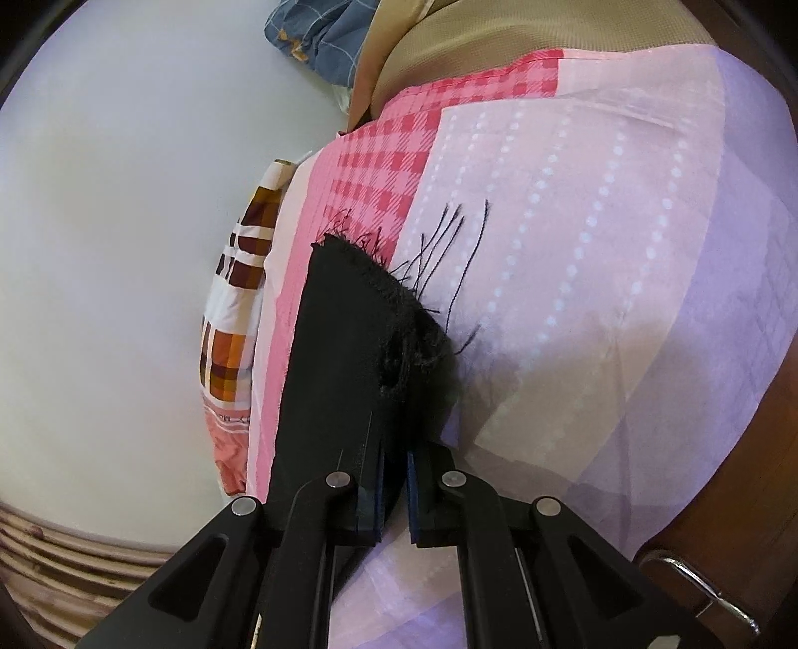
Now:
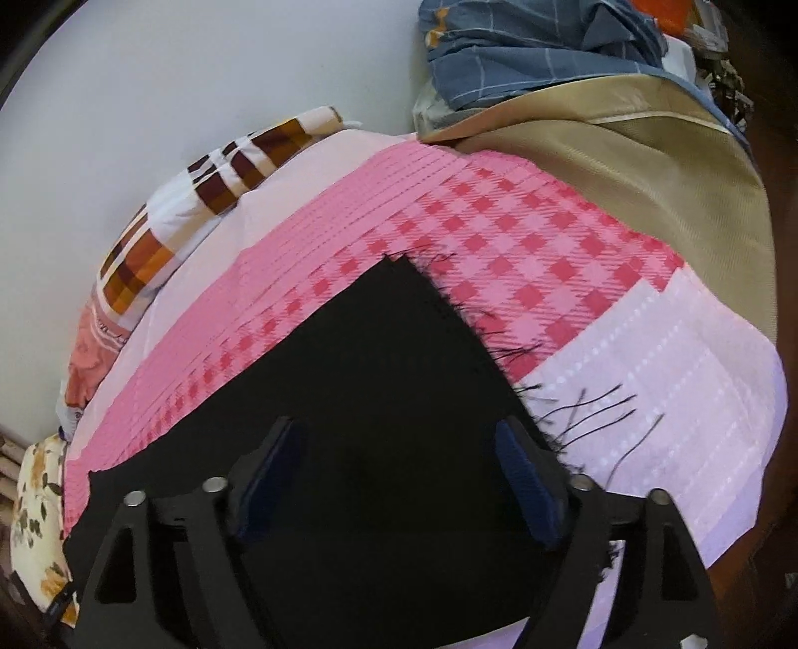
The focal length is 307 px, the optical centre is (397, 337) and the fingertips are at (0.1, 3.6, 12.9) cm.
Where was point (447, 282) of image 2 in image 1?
[350, 233]
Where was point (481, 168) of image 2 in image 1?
[352, 133]
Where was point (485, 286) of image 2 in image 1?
[364, 216]
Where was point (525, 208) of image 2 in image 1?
[372, 139]
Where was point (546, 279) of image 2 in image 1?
[390, 178]
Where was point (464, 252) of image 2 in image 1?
[354, 204]
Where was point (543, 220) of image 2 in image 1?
[381, 137]
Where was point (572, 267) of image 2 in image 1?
[401, 152]
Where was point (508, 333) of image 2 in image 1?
[379, 237]
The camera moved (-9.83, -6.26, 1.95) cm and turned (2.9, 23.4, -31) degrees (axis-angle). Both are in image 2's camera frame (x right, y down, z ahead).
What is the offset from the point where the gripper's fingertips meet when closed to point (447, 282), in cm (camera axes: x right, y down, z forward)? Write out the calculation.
Match in image 1: (350, 233)
Lens distortion: small
With the camera's turn undone = (350, 233) rotated by (-2.9, -23.4, 31) degrees = (282, 193)
Shift in x = 282 − 447 = -165 px
Pixels from centre = 282 − 397 = -115 px
Depth = (focal length × move right − pixels from centre × move ahead) ÷ shift = (307 × (-9.83) − (-115) × 1.95) ÷ (-165) = (-3017.81 − (-224.25)) ÷ (-165) = -2793.56 ÷ (-165) = 16.9 cm
Right of the camera = (x − centre x) × depth ÷ focal length = (447 − 397) × 16.9 ÷ 307 = 2.8 cm
Down from the camera = (y − centre y) × depth ÷ focal length = (282 − 337) × 16.9 ÷ 307 = -3.0 cm
From the fingertips = (right, down, depth) − fingertips = (2.8, -3.0, 16.9) − (0.1, 3.6, 12.9) = (2.7, -6.6, 4.0) cm
Would closing now pinch that exact spot? no
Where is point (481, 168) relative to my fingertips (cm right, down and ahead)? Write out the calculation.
Match in image 1: (352, 133)
Lens distortion: noticeable, but triangulation still works here
With the camera's turn undone = (352, 133) rotated by (-2.9, -23.4, 31) degrees = (340, 113)
Shift in x = 340 − 481 = -141 px
Pixels from centre = 340 − 397 = -57 px
Depth = (focal length × move right − pixels from centre × move ahead) ÷ shift = (307 × (-9.83) − (-57) × 1.95) ÷ (-141) = (-3017.81 − (-111.15)) ÷ (-141) = -2906.66 ÷ (-141) = 20.6 cm
Right of the camera ≈ 6.5 cm
Down from the camera ≈ -13.0 cm
From the fingertips = (right, down, depth) − fingertips = (6.5, -13.0, 20.6) − (0.1, 3.6, 12.9) = (6.4, -16.6, 7.7) cm
Would closing now pinch that exact spot? no
